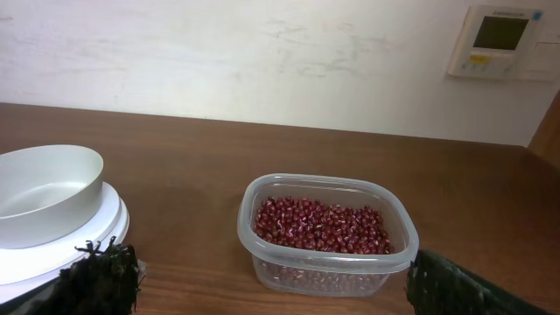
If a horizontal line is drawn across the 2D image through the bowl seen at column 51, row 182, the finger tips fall below it.
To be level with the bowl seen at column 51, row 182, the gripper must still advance 20.1 cm.
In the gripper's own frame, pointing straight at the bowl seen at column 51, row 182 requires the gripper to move down.
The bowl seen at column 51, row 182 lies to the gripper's left.
